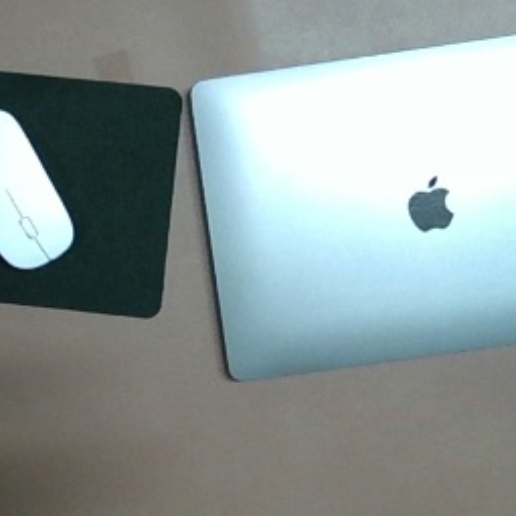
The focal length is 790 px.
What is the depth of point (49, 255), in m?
0.54
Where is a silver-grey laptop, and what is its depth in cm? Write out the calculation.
Location: (438, 199)
Edges: (409, 54), (451, 351)
Size in pixels = √((451 − 409)² + (351 − 54)²) = 300 px
Actual size ≈ 20.8 cm
Depth = focal length × actual size / size in pixels = 790 × 20.8 / 300 = 54.8 cm
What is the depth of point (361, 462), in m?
0.56
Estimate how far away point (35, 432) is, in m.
0.57
